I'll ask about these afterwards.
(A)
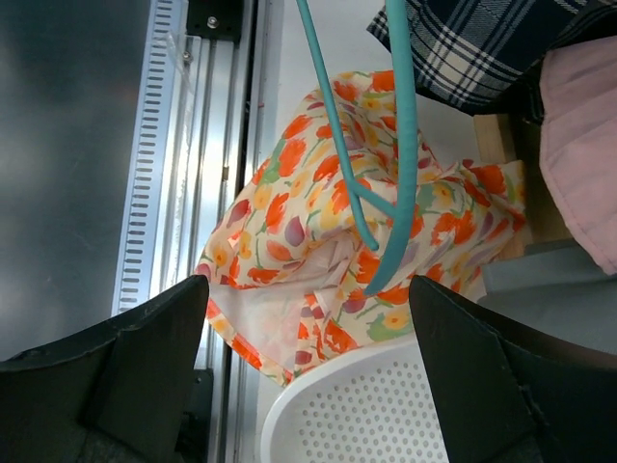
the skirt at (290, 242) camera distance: 329 mm
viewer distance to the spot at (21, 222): 430 mm
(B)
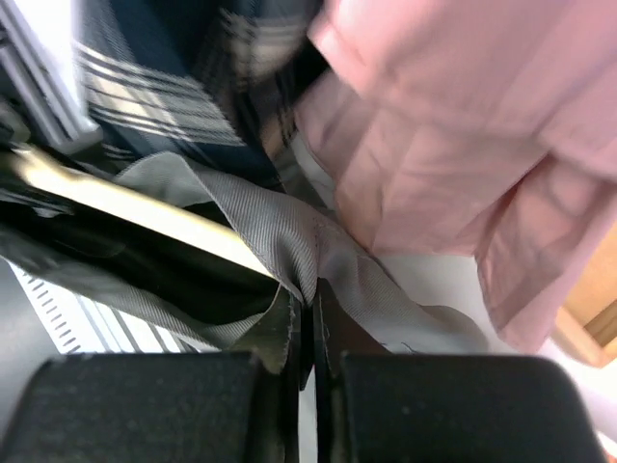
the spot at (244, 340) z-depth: 85 mm
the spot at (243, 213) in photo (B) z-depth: 134 mm
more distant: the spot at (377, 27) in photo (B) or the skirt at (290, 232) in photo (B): The skirt at (290, 232) in photo (B)
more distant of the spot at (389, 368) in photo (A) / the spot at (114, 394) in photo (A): The spot at (389, 368) in photo (A)
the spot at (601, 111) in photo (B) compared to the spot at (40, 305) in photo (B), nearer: The spot at (601, 111) in photo (B)
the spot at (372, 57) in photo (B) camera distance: 67 mm
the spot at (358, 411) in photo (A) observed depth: 427 mm
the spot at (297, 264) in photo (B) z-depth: 129 mm
